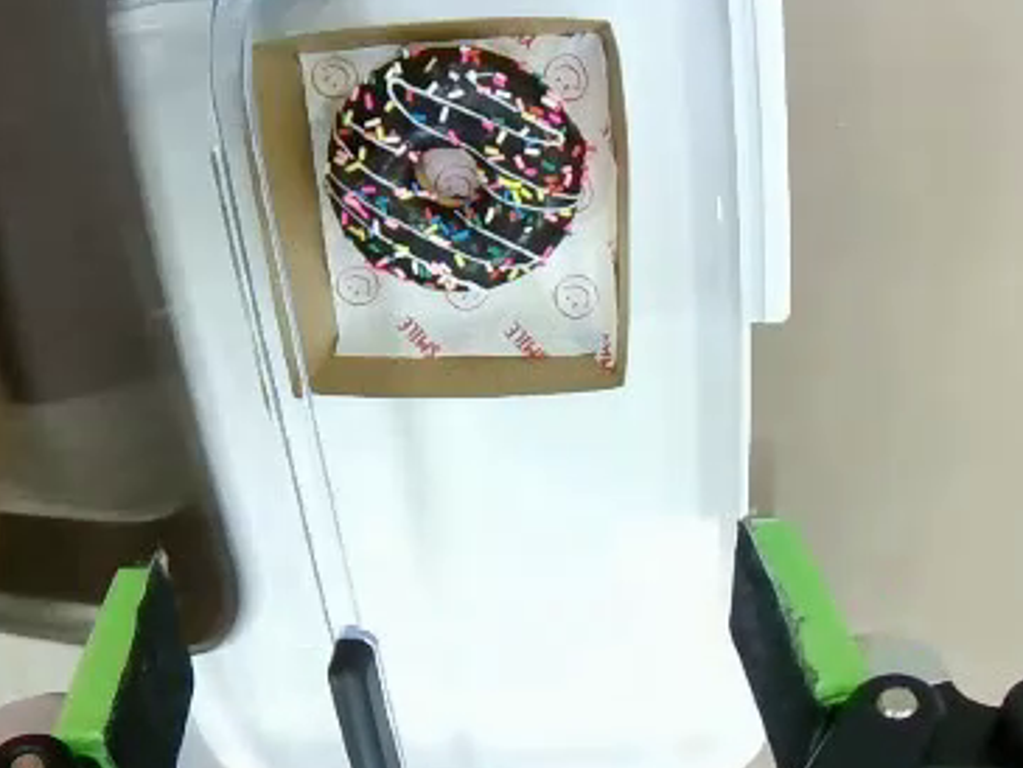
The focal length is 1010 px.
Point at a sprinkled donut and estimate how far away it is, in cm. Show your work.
Pixel: (461, 155)
Edge pixels: (333, 128), (575, 208)
Apparent size = √((575 − 333)² + (208 − 128)²) = 255 px
Real size ≈ 9.1 cm
Depth = focal length × real size ÷ apparent size = 1010 × 9.1 ÷ 255 = 36.0 cm
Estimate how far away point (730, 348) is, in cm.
39.5
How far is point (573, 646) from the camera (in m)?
0.474
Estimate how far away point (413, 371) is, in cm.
41.1
